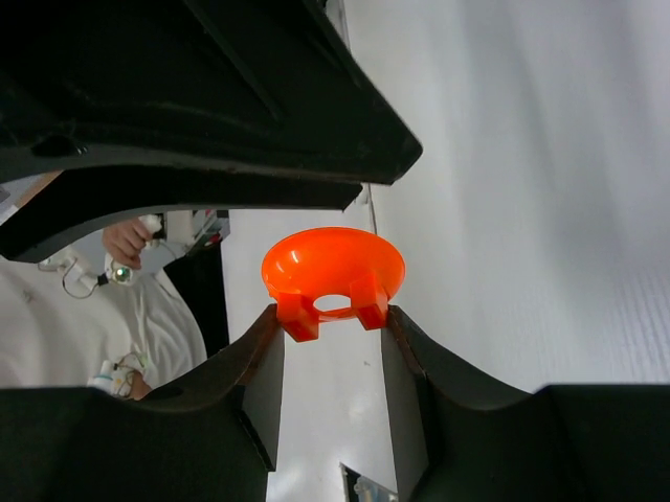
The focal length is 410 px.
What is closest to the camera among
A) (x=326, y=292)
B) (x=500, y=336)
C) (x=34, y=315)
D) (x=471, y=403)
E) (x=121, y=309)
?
(x=471, y=403)

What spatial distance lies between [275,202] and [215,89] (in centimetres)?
6.2

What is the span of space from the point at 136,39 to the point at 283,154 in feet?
0.121

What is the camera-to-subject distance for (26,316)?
851 millimetres

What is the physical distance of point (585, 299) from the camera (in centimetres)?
22.7

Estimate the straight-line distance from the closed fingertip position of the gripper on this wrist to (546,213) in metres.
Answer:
0.164

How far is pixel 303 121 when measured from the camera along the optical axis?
3.70 inches

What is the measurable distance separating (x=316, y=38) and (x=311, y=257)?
58 mm

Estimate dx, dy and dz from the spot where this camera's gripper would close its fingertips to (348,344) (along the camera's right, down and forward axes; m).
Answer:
(0.009, 0.075, 0.302)

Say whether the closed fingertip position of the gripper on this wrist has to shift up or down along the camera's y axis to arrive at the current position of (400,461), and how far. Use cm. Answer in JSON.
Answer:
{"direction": "down", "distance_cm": 3.2}

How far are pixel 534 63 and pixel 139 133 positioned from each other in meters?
0.247

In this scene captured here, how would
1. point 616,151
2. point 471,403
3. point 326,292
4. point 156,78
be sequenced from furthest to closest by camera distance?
point 616,151 > point 326,292 > point 156,78 > point 471,403

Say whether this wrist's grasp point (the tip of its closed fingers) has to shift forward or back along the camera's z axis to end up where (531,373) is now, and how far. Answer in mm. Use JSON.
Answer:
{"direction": "forward", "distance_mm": 110}

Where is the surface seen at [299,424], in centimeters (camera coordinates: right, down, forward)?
(-6.0, 23.7, 57.9)

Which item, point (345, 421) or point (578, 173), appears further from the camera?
point (345, 421)

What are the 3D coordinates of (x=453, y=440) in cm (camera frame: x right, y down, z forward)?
(1.6, 2.6, 5.7)

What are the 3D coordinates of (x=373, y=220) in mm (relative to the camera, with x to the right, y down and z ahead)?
(30, -35, 404)

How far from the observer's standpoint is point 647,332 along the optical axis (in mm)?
201

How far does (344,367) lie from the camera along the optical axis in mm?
460

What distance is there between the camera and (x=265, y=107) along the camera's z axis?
9.1cm

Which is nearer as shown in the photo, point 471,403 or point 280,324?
point 471,403

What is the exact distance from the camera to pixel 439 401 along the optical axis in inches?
2.73

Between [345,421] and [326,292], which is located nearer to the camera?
[326,292]

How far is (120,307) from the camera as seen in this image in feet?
3.173

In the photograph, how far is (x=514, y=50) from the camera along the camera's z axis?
25.8 centimetres

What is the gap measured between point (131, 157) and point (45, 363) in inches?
38.88
